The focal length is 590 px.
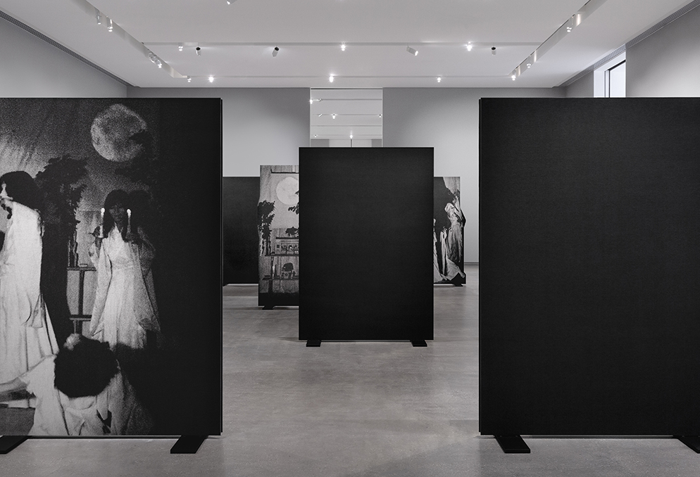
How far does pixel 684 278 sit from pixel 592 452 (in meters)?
1.29

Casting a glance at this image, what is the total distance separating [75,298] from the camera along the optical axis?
392 centimetres

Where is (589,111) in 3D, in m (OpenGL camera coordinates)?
(1.57, 0.83, -3.89)

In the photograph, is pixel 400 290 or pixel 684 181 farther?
pixel 400 290

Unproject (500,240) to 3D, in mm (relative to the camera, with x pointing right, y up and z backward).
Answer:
(989, -12, -3907)

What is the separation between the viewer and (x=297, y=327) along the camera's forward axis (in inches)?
343

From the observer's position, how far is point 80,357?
3934mm

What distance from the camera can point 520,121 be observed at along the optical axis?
12.8ft

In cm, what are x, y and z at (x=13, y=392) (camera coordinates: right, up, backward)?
(-225, -103, -397)

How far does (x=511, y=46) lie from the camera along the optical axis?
1501 centimetres

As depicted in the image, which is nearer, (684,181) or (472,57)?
(684,181)

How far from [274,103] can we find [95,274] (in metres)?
16.8

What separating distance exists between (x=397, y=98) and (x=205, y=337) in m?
17.0

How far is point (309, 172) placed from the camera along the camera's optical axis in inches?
287

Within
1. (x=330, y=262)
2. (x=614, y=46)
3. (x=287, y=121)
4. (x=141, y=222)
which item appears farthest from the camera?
(x=287, y=121)

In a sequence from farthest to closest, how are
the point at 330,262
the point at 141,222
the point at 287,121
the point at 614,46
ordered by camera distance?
the point at 287,121 → the point at 614,46 → the point at 330,262 → the point at 141,222

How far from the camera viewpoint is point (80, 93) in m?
16.2

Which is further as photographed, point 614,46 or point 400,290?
point 614,46

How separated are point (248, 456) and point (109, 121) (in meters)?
2.34

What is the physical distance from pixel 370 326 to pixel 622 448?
3.89 meters

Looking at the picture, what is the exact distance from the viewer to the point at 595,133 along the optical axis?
3891 millimetres

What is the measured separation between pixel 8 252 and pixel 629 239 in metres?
4.09

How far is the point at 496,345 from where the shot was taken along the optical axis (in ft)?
12.9
